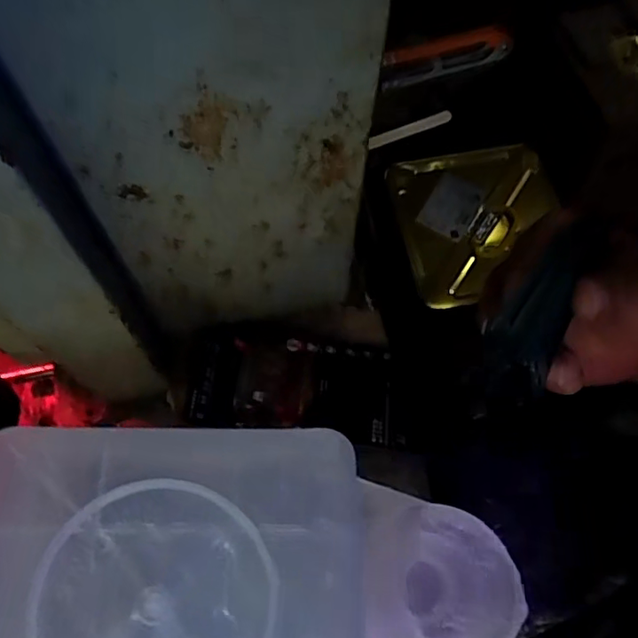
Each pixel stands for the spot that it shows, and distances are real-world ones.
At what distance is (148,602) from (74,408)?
0.222m

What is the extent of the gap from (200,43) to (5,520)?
0.623ft

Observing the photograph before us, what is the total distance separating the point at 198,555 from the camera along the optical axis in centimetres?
21.1

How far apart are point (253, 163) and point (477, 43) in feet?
0.447

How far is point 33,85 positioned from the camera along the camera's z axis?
0.659ft

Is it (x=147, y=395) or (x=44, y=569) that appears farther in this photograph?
(x=147, y=395)

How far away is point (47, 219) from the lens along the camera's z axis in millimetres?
212

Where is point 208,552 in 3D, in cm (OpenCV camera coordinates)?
(-4.1, 8.8, 21.1)

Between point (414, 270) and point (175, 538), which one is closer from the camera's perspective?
point (175, 538)

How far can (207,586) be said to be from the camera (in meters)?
0.207

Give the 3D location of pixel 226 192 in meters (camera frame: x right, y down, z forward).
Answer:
(-0.046, -0.063, 0.281)

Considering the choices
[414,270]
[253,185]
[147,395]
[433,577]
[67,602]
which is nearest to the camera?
[67,602]

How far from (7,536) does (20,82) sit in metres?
0.164

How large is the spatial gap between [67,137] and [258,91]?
7.8cm

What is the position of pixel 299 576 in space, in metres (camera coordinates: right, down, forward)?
(-0.007, 0.096, 0.209)

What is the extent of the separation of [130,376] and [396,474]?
18.5 centimetres

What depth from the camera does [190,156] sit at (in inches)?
9.92

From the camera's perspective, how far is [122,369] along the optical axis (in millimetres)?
346

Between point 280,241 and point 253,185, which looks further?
point 280,241

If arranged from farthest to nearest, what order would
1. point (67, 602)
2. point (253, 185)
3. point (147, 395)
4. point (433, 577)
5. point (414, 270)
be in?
1. point (414, 270)
2. point (147, 395)
3. point (433, 577)
4. point (253, 185)
5. point (67, 602)

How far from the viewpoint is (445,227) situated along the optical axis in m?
0.756

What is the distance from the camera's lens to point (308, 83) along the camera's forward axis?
9.21 inches

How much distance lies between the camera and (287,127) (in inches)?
9.83
